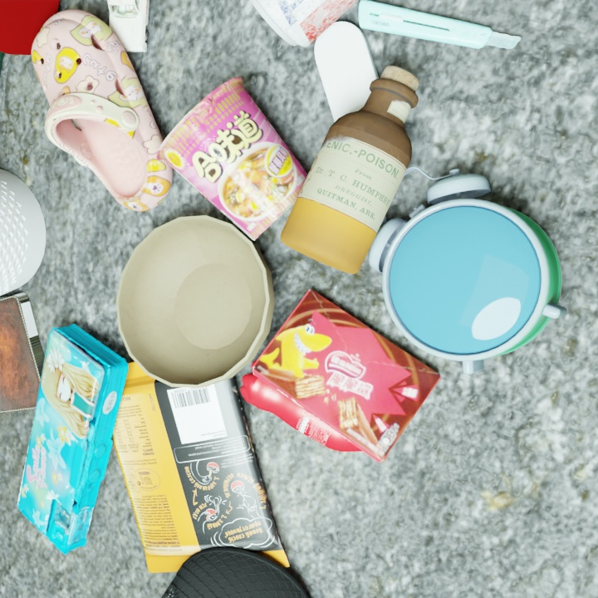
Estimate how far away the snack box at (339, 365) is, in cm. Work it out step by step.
Edges: (270, 341), (405, 429)
Real span: about 13.7 cm
Span in the image = sqrt((405 - 270)^2 + (429 - 341)^2) = 161 px
Focal length: about 760 px
Distance = focal length * real span / span in the image = 760 * 13.7 / 161 = 64.7 cm
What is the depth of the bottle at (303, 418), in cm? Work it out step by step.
Edges: (242, 376), (360, 450)
Real span: about 12.3 cm
Span in the image = sqrt((360 - 242)^2 + (450 - 376)^2) = 139 px
Distance = focal length * real span / span in the image = 760 * 12.3 / 139 = 67.3 cm
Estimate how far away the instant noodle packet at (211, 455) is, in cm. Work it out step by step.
Edges: (132, 362), (188, 558)
Real span: about 20.0 cm
Span in the image = sqrt((188 - 132)^2 + (558 - 362)^2) = 204 px
Distance = focal length * real span / span in the image = 760 * 20.0 / 204 = 74.5 cm
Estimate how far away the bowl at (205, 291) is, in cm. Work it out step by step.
Edges: (195, 215), (195, 387)
Real span: about 15.5 cm
Span in the image = 387 - 215 = 172 px
Distance = focal length * real span / span in the image = 760 * 15.5 / 172 = 68.5 cm
